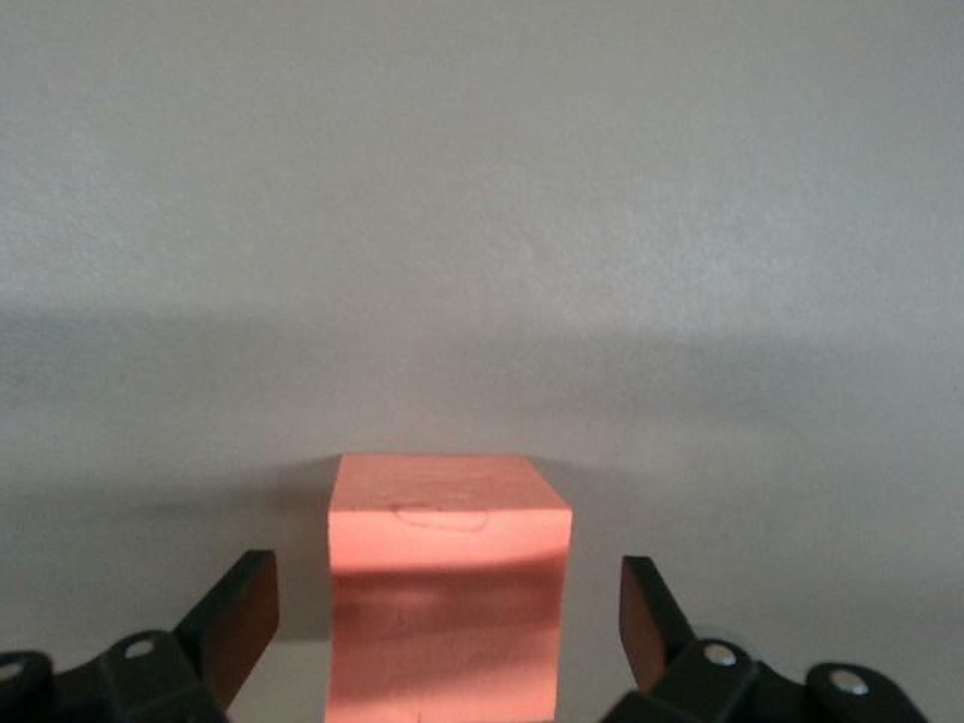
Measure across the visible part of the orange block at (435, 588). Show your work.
Real size ≈ 5.7 cm
Opposite edges: (334, 587), (561, 591)
Size in pixels = √((561 − 334)² + (591 − 587)²) = 227 px
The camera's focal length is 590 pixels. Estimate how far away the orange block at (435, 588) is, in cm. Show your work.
Depth = focal length × real size / size in pixels = 590 × 5.7 / 227 = 14.8 cm
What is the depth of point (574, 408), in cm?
20.6
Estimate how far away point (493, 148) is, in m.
0.192
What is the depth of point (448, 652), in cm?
14.7
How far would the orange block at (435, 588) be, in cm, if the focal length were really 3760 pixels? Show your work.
Depth = focal length × real size / size in pixels = 3760 × 5.7 / 227 = 94.4 cm
